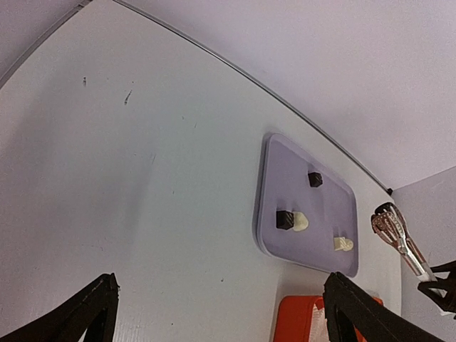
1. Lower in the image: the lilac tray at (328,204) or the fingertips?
the fingertips
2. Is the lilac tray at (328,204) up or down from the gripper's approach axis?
down
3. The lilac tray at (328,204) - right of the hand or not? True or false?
true
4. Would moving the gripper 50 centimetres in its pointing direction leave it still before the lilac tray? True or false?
false
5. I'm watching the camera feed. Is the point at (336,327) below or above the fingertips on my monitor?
below
